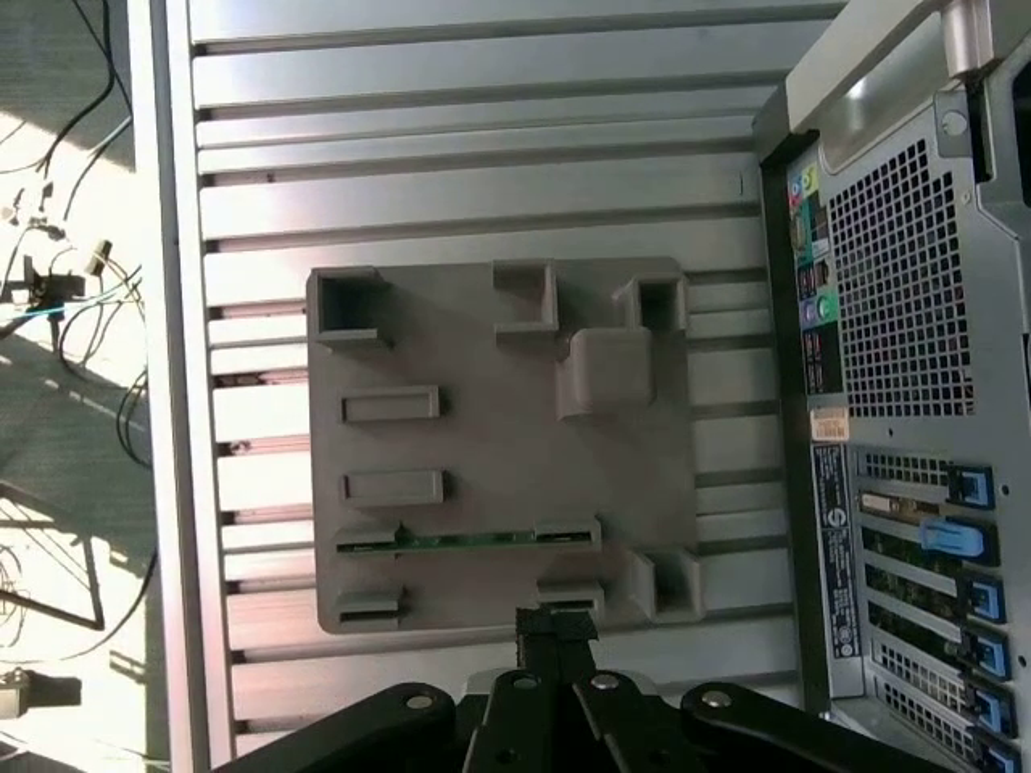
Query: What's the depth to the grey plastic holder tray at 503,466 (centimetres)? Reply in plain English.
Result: It's about 36.2 centimetres away.
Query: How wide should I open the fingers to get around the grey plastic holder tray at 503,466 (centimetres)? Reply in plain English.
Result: I'd say 21.4 centimetres.
